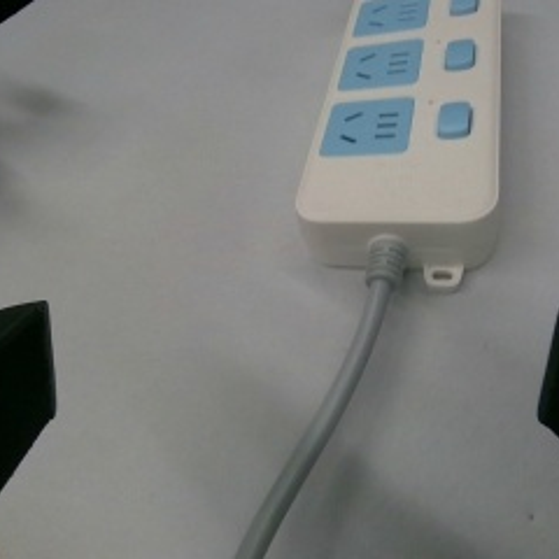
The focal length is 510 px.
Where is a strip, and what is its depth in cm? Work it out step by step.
Position in the image: (399, 129)
Endpoints: (313, 146), (497, 146)
Span in the image = 497 - 313 = 184 px
Actual span ≈ 6.8 cm
Depth = focal length × actual span / span in the image = 510 × 6.8 / 184 = 18.8 cm
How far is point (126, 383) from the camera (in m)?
0.204
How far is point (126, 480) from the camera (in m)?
0.179
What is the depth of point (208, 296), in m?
0.216
